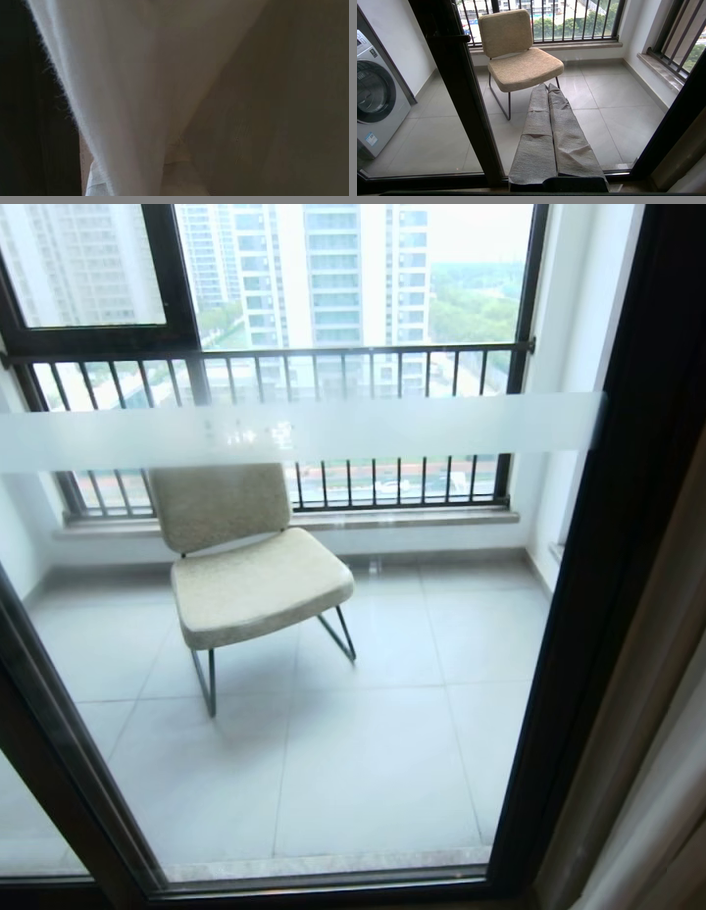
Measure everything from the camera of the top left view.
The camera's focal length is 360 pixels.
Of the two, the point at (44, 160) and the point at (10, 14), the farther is the point at (44, 160).
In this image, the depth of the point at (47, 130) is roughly 36.7 cm.
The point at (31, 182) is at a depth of 39.8 cm.
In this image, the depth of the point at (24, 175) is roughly 39.1 cm.
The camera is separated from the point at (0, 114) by 34.9 cm.
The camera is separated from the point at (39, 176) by 39.5 cm.
